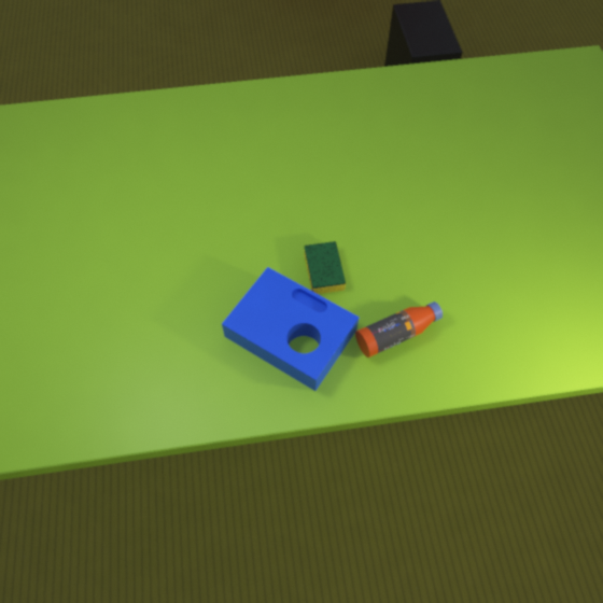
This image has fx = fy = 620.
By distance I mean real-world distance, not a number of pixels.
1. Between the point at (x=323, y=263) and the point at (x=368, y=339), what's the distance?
169 mm
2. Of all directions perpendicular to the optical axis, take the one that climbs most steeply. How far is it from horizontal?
30 degrees
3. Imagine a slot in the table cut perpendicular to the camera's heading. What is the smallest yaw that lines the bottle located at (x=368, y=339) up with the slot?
26 degrees
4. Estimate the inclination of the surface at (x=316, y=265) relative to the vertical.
90 degrees
